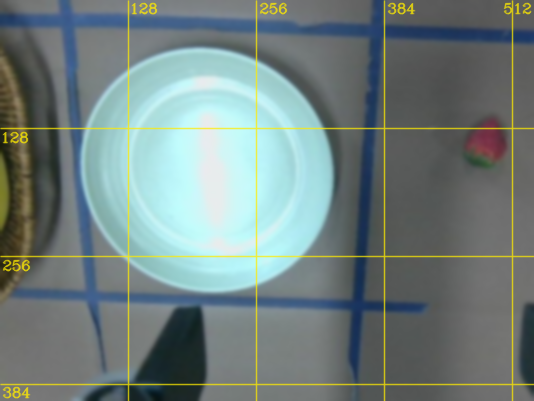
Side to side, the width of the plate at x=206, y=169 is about 19.8 cm.
